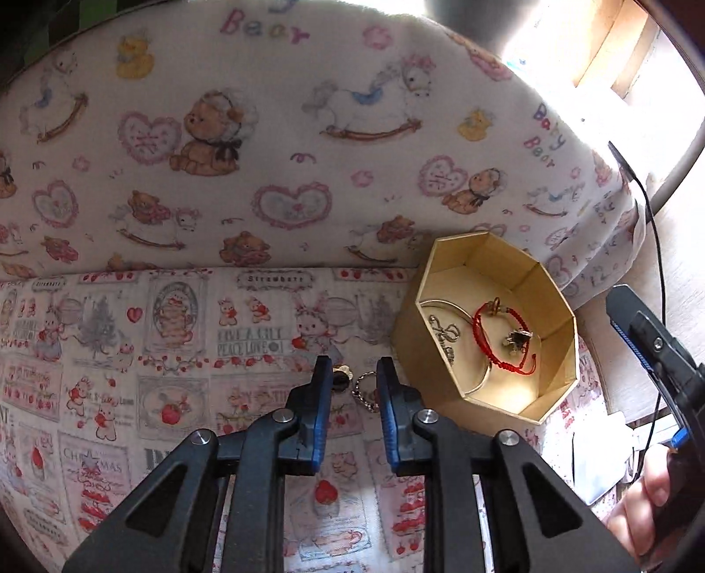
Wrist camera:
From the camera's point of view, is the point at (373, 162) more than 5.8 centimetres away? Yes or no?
Yes
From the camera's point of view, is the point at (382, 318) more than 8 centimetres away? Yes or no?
Yes
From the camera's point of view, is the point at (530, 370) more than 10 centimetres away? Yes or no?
Yes
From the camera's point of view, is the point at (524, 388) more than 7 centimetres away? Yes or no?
Yes
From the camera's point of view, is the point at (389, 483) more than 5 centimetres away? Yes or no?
Yes
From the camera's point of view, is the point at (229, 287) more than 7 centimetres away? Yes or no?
Yes
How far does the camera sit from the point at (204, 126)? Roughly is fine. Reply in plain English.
Roughly 7 centimetres.
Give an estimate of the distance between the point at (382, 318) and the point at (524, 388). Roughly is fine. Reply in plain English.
Roughly 11 centimetres in a straight line.
